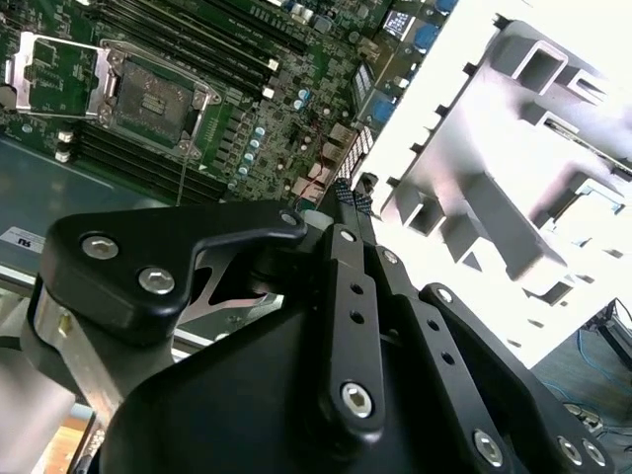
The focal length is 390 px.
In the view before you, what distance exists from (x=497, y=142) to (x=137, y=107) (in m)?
0.32

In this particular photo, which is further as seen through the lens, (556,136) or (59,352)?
(556,136)

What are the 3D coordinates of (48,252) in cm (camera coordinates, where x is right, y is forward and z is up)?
(-4.9, 7.1, -0.3)

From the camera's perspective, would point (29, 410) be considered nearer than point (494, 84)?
No

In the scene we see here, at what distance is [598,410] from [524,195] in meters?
2.08

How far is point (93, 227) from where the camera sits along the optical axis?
7.7cm

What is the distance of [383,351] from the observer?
8.9 centimetres

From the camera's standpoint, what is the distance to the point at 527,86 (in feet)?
1.01

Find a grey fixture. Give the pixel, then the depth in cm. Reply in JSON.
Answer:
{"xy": [494, 188], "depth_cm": 35.1}

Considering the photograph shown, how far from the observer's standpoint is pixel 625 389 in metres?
1.78

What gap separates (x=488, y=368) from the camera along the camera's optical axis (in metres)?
0.10

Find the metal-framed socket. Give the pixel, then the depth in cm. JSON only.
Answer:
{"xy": [153, 99], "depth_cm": 33.1}

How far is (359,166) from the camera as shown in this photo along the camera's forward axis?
0.20m

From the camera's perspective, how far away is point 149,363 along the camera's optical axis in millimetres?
70

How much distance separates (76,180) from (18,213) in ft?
0.23

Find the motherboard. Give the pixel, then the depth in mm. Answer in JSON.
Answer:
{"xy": [259, 133], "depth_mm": 336}

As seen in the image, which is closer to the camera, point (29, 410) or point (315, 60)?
point (315, 60)

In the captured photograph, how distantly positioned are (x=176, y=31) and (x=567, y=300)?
0.50 metres

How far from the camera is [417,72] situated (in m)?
0.17

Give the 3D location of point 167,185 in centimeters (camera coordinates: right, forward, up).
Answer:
(-14.0, 37.3, 4.8)
